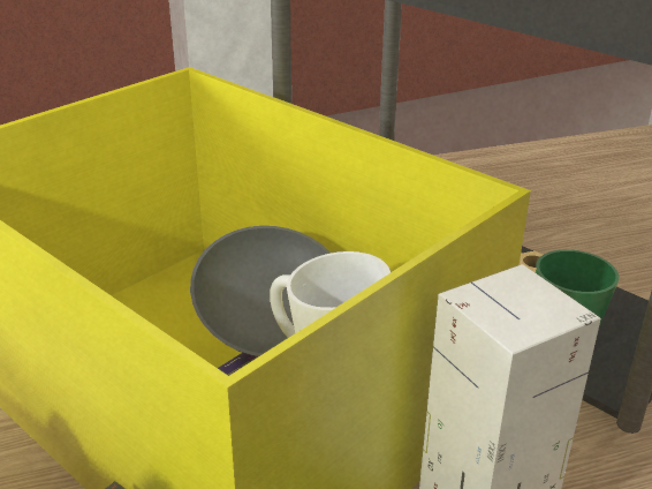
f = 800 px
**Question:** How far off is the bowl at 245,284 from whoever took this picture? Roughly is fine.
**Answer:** roughly 0.72 metres

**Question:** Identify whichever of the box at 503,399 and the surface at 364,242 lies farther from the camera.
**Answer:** the surface at 364,242

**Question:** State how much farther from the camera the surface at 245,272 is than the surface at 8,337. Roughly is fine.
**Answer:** roughly 0.10 metres

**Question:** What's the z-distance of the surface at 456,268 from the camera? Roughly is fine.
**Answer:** roughly 0.56 metres

